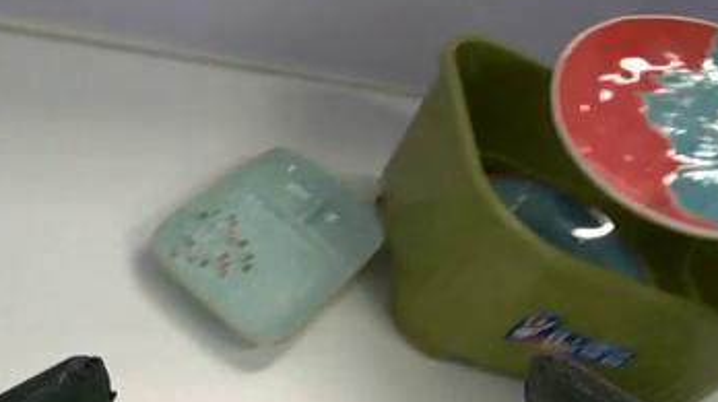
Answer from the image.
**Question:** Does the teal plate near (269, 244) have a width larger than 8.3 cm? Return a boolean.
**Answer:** true

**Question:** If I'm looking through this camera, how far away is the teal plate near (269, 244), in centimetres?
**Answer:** 66.0 cm, roughly.

